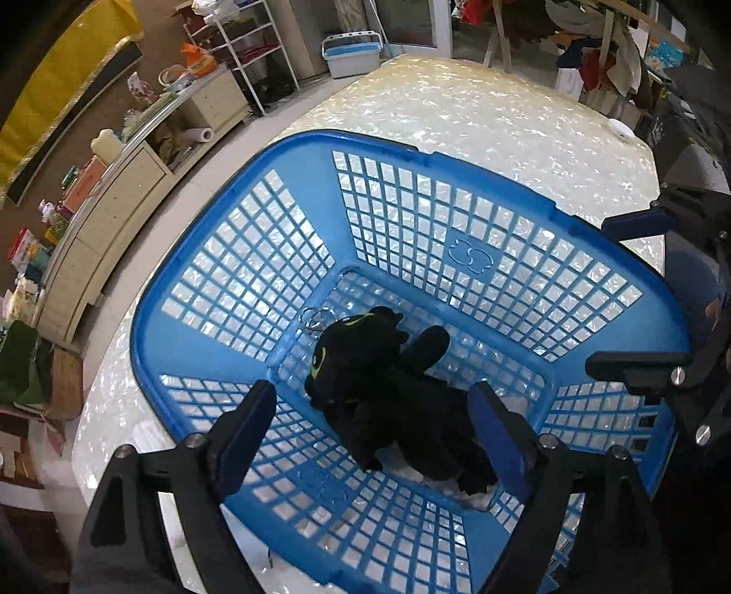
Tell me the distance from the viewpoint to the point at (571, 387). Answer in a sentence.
Its depth is about 0.162 meters.
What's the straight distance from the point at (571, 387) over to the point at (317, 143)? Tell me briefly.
Around 0.243 meters, point to point.
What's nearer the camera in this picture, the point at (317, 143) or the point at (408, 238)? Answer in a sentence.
The point at (317, 143) is closer.
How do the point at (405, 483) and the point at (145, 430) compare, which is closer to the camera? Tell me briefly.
The point at (405, 483), by the look of it.
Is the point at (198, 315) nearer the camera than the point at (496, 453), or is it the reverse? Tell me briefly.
Should be the point at (496, 453).
